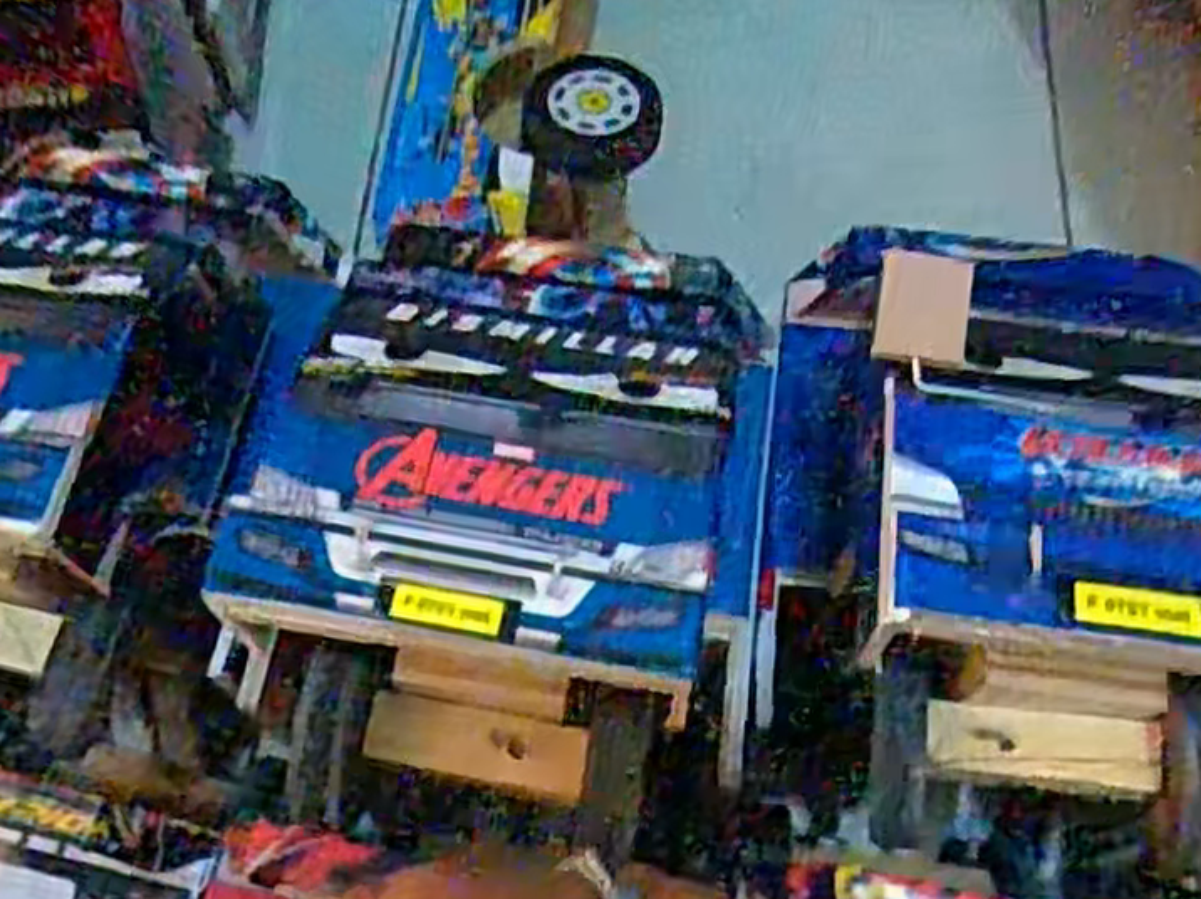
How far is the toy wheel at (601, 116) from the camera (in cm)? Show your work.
Opposite edges: (521, 116), (664, 116)
True size ≈ 6.4 cm
Size in the image = 664 − 521 = 143 px
Focal length ≈ 1220 px
Depth = focal length × true size / size in the image = 1220 × 6.4 / 143 = 54.6 cm
